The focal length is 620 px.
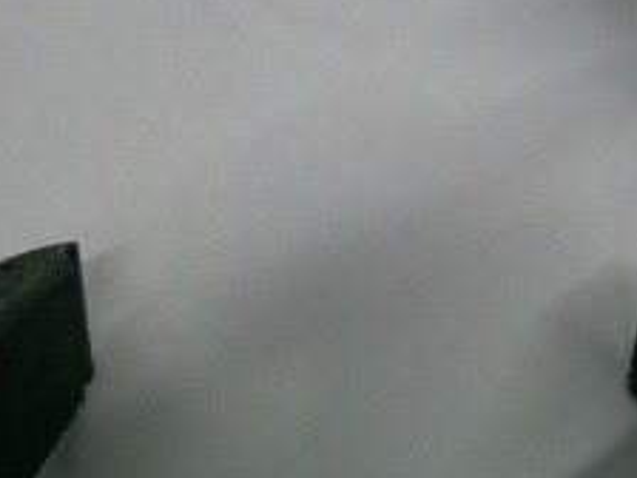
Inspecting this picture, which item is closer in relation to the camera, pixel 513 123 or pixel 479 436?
pixel 479 436

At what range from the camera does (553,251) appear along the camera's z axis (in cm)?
11.2

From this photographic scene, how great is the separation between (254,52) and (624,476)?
105 mm

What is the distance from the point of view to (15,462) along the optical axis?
2.74 inches

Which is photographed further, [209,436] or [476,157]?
[476,157]

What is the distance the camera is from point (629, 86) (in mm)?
129

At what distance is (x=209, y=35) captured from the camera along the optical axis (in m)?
0.14

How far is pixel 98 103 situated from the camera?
128mm

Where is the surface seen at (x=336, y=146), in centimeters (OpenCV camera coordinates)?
(0.4, -1.8, 12.2)

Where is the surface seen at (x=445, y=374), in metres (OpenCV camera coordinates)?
(0.021, 0.022, 0.103)

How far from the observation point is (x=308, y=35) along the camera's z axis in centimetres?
13.5

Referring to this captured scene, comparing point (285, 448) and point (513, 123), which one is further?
point (513, 123)

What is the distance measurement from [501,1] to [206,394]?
0.348 feet

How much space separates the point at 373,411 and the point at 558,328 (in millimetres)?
35

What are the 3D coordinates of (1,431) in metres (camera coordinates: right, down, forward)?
(-0.035, 0.021, 0.067)

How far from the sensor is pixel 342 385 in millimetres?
102

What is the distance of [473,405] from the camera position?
10.1 cm

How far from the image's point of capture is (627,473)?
0.316ft

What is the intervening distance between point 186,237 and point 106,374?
0.091 feet

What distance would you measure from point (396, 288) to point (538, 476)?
0.04m
